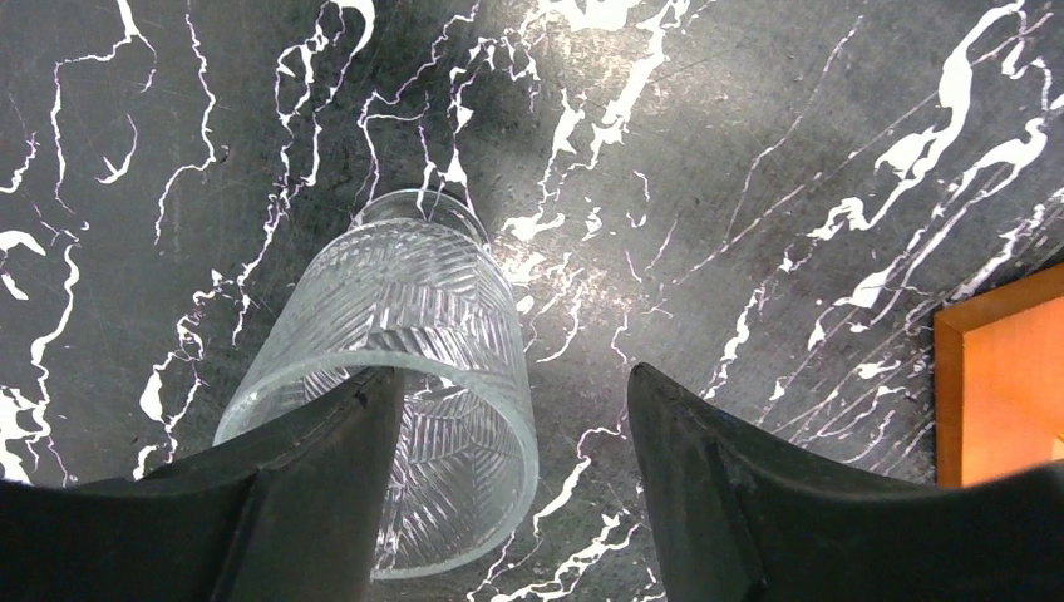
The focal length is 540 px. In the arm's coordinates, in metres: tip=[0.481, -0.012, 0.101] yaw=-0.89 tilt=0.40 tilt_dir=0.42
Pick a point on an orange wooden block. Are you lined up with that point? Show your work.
Orange wooden block: pixel (999, 331)
Spot straight below the gripper: (513, 370)
Offset right in the picture ≈ 0.220 m
Offset up in the picture ≈ -0.034 m, ignoring height (the point only appears above the landing spot because of the viewpoint)
Picture right, in the arm's axes = (cos(yaw), sin(yaw)) = (cos(-0.89), sin(-0.89)) = (0.629, -0.777)
Picture up, in the arm's axes = (-sin(yaw), cos(yaw)) = (0.777, 0.629)
Move = offset right × picture right + offset up × picture up = 0.220 × (0.629, -0.777) + (-0.034) × (0.777, 0.629) = (0.112, -0.192) m
Goal = tip + move = (0.481, -0.012) + (0.112, -0.192) = (0.593, -0.204) m
Length of the move = √(0.112² + (-0.192)²) = 0.222 m
Lined up (within 0.02 m)? 0.222 ≥ 0.02, so no
